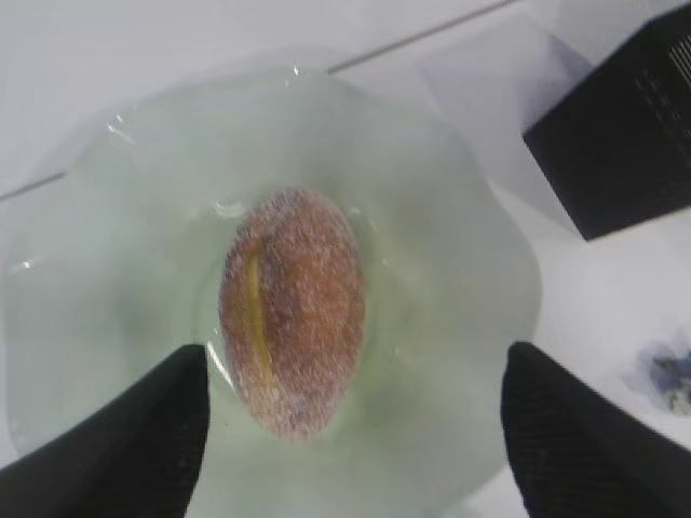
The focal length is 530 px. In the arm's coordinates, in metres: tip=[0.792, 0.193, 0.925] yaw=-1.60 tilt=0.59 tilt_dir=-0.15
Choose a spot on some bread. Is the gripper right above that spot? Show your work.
Bread: at (292, 286)
Where the gripper would land: (334, 371)
Error right in the image ≈ -0.017 m
Error up in the image ≈ 0.033 m
Image right, in the arm's axes = (cos(yaw), sin(yaw)) = (cos(-1.60), sin(-1.60)) = (-0.029, -1.000)
Image up, in the arm's axes = (-sin(yaw), cos(yaw)) = (1.000, -0.029)
Move = error right × image right + error up × image up = -0.017 × (-0.029, -1.000) + 0.033 × (1.000, -0.029) = (0.033, 0.016) m
Target = tip + move = (0.792, 0.193) + (0.033, 0.016) = (0.825, 0.209) m
Distance to move = √(0.033² + 0.016²) = 0.037 m
Lined up (within 0.02 m)? 0.037 ≥ 0.02, so no
